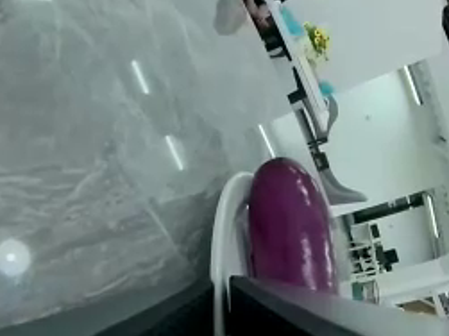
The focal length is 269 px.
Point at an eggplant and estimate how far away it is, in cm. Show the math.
Position in the image: (289, 220)
Endpoints: (249, 226), (330, 223)
Span in pixels = √((330 − 249)² + (226 − 223)²) = 81 px
Real span ≈ 4.4 cm
Depth = focal length × real span / span in pixels = 269 × 4.4 / 81 = 14.6 cm
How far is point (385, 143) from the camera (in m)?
4.917
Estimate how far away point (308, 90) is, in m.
1.066
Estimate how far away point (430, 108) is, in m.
4.213
